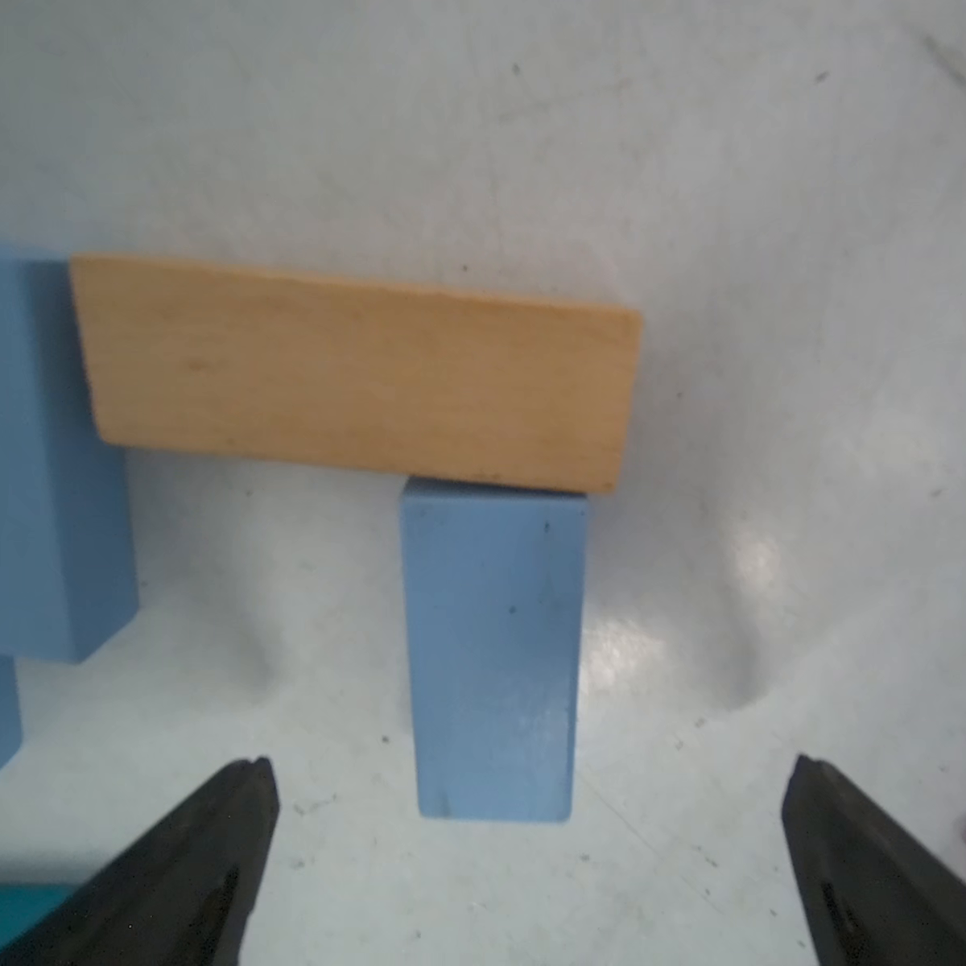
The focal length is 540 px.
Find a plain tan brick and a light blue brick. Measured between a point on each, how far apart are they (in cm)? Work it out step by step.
Plain tan brick: at (355, 373), depth ≈ 7.2 cm
Light blue brick: at (493, 644), depth ≈ 8.6 cm
Difference in the image plane ≈ 4.1 cm
Depth difference = 8.6 - 7.2 = 1.4 cm
Distance = √(difference in the image plane² + depth difference²) = √(4.1² + 1.4²) = 4.3 cm
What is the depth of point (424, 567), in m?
0.082
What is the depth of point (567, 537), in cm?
7.9
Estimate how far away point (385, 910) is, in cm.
12.8
